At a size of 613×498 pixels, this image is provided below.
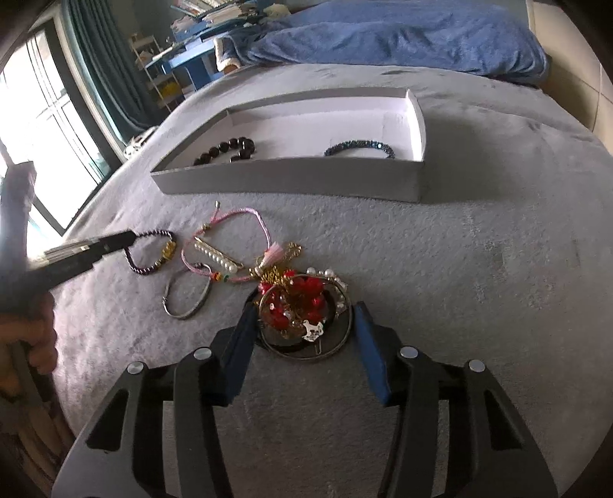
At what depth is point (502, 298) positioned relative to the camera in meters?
0.101

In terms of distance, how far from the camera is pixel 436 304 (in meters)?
0.113

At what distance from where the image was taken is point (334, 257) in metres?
0.148

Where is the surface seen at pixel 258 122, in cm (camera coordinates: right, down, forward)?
(-7.0, -20.0, 32.4)

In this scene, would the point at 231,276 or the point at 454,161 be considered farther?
the point at 454,161

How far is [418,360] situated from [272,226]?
0.136 metres

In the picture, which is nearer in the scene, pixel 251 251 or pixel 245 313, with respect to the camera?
pixel 245 313

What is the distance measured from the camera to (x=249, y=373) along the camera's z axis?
11.1 cm

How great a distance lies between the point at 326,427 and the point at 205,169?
216mm

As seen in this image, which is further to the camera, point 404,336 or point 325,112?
point 325,112

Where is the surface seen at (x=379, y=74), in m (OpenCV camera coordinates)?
(0.180, -0.416, 0.418)

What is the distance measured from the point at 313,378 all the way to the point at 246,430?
0.046 meters

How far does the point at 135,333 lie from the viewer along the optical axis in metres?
0.141

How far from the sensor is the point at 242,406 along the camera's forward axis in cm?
10.0

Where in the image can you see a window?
(42, 126)

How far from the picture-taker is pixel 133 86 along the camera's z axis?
1192mm

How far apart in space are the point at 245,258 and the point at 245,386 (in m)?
0.087

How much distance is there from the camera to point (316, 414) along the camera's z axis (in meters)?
0.093
